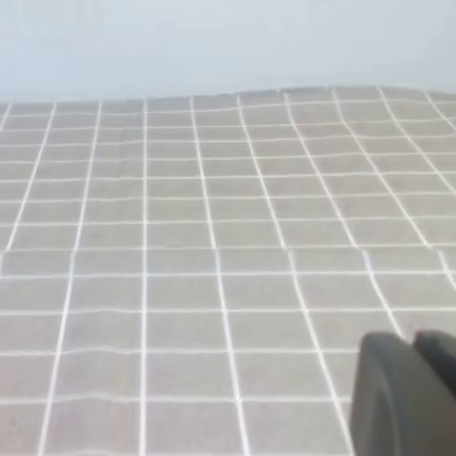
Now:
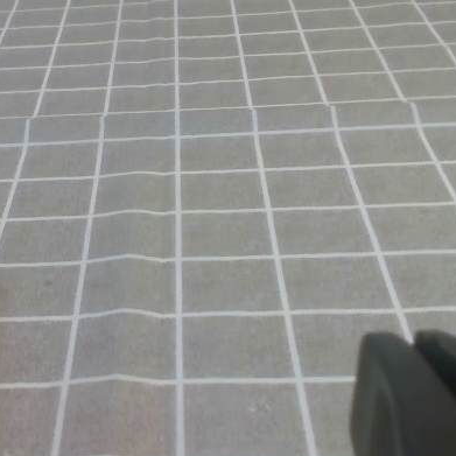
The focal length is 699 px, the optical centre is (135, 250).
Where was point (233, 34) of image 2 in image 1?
[199, 177]
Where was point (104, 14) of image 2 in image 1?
[78, 152]
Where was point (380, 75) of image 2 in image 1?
[334, 221]
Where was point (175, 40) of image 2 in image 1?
[144, 180]
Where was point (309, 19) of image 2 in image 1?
[268, 165]
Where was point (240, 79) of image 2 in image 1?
[205, 221]
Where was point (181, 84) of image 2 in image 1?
[149, 223]
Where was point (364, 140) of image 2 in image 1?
[320, 284]
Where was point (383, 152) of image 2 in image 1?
[337, 296]
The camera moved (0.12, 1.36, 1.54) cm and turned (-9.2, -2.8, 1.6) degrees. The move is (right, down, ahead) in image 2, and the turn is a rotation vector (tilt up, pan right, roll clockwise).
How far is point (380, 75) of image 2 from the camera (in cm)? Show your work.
Same point in image 1: (334, 221)
Lens distortion: small
With the camera's turn undone = (334, 221) rotated by (9.2, 2.8, -1.6) degrees = (374, 99)
Disparity in y = 99 − 75 = 24 px
Pixels from centre = 99 − 250 = -151 px
Depth = (focal length × move down − pixels from centre × move ahead) ÷ disparity = (699 × 1.36 − (-151) × 1.54) ÷ 24 = (950.64 − (-232.54)) ÷ 24 = 1183.18 ÷ 24 = 49.3 cm
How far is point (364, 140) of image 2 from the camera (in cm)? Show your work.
Same point in image 1: (320, 284)
Lens distortion: small
With the camera's turn undone = (320, 284) rotated by (9.2, 2.8, -1.6) degrees = (358, 165)
Disparity in y = 165 − 140 = 25 px
Pixels from centre = 165 − 250 = -85 px
Depth = (focal length × move down − pixels from centre × move ahead) ÷ disparity = (699 × 1.36 − (-85) × 1.54) ÷ 25 = (950.64 − (-130.9)) ÷ 25 = 1081.54 ÷ 25 = 43.3 cm
